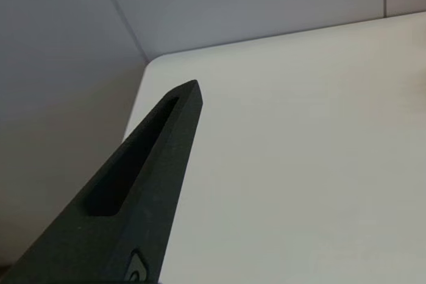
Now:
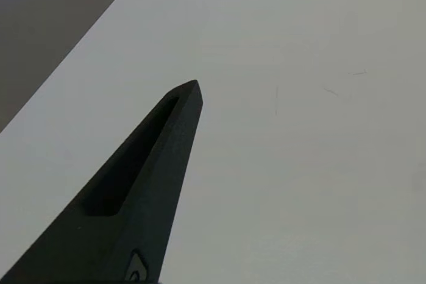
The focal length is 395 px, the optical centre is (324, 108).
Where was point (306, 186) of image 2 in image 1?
out of view
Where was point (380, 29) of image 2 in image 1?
[359, 154]
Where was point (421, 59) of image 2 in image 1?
[396, 189]
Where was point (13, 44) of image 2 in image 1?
[23, 146]
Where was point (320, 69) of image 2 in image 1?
[313, 211]
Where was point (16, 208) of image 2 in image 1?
out of view
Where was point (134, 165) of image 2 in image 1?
on the gripper
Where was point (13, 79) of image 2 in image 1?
[26, 172]
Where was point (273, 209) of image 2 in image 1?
out of view
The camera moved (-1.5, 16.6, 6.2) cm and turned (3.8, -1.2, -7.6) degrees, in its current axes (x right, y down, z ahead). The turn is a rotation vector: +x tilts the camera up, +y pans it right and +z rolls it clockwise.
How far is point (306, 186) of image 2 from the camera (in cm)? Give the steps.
In image 1: out of view, so can't triangulate
Depth ≈ 24.7 cm
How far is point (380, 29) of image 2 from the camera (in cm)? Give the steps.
In image 1: (359, 154)
Lens distortion: small
With the camera's turn undone = (359, 154) rotated by (-3.8, 1.2, 7.6) degrees = (360, 186)
Disparity in y = 186 − 29 = 157 px
Pixels from centre = 186 − 108 = 78 px
Depth = (focal length × move down − pixels from centre × move ahead) / disparity = (395 × 16.6 − 78 × 6.2) / 157 = (6557 − 483.6) / 157 = 6073.4 / 157 = 38.7 cm
